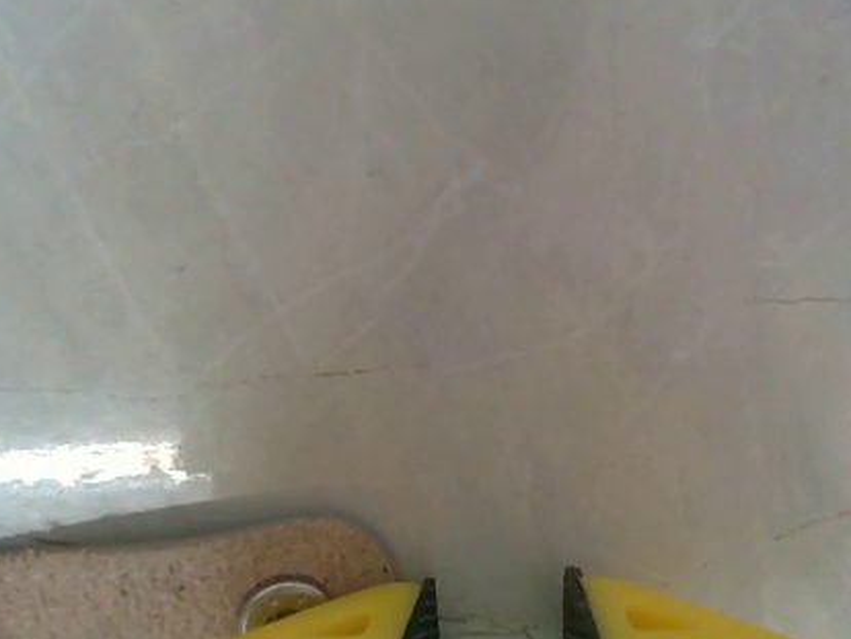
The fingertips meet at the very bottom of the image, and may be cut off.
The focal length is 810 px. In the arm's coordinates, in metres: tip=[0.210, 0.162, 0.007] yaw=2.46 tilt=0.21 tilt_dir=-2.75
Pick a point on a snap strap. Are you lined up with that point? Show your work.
Snap strap: pixel (146, 584)
Spot straight below the gripper: (496, 616)
Offset right in the picture ~ -0.038 m
Offset up in the picture ~ 0.008 m
Picture right, in the arm's axes = (cos(yaw), sin(yaw)) = (cos(2.46), sin(2.46)) = (-0.777, 0.630)
Picture up, in the arm's axes = (-sin(yaw), cos(yaw)) = (-0.630, -0.777)
Move = offset right * picture right + offset up * picture up = -0.038 * (-0.777, 0.630) + 0.008 * (-0.630, -0.777) = (0.024, -0.030) m
New position = tip + move = (0.210, 0.162) + (0.024, -0.030) = (0.234, 0.132) m
Length of the move = sqrt(0.024**2 + (-0.030)**2) = 0.038 m
Lined up (within 0.02 m)? 0.038 >= 0.02, so no
